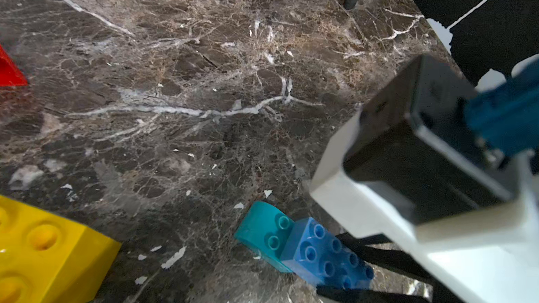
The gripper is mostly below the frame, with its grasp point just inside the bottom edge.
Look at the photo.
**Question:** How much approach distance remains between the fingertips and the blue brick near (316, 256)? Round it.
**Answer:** About 5 cm along the axis.

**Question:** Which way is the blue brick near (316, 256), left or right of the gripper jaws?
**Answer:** Going by the photo, right.

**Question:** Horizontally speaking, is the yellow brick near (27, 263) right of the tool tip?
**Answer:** no

